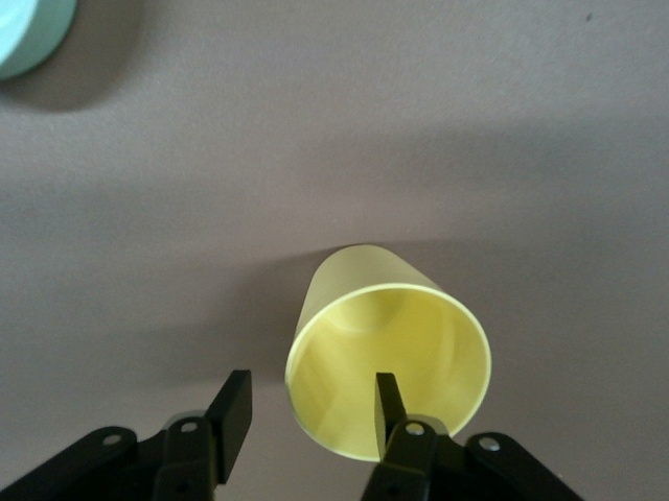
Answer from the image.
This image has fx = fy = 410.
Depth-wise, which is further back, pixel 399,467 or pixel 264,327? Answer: pixel 264,327
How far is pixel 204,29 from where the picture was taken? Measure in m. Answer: 0.180
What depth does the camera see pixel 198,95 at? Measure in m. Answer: 0.188
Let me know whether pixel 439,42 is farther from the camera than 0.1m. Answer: yes
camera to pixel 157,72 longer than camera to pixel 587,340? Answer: no
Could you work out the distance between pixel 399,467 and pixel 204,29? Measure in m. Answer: 0.189
